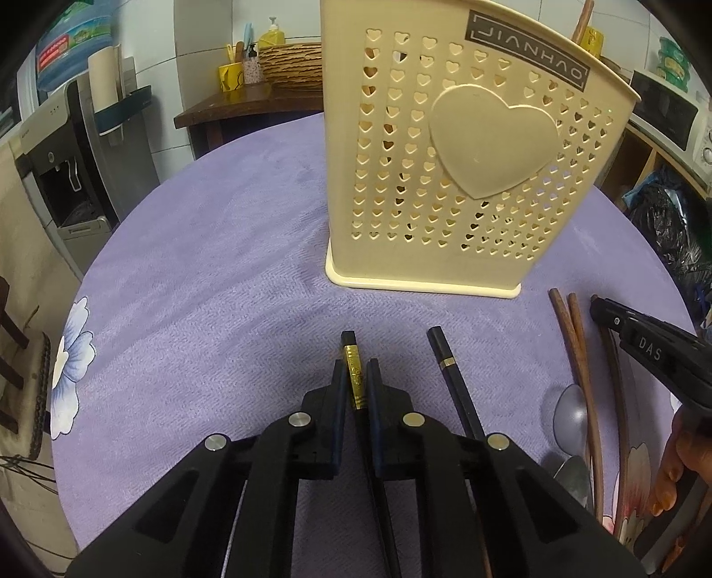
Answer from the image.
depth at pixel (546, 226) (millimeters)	114
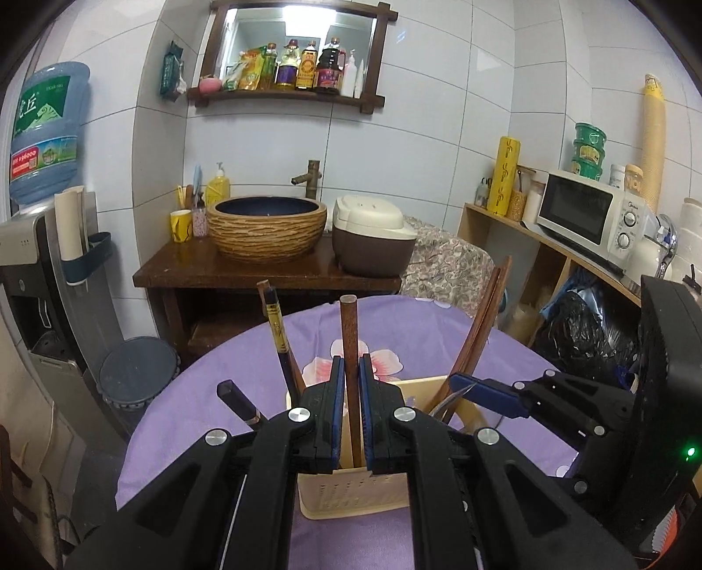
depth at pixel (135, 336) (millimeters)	725
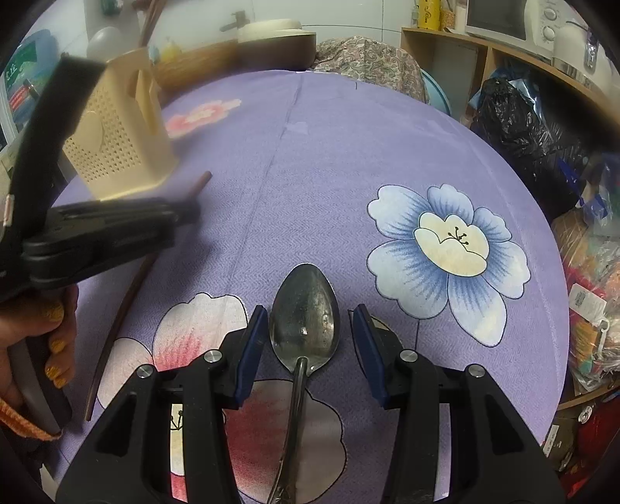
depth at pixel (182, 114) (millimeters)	366
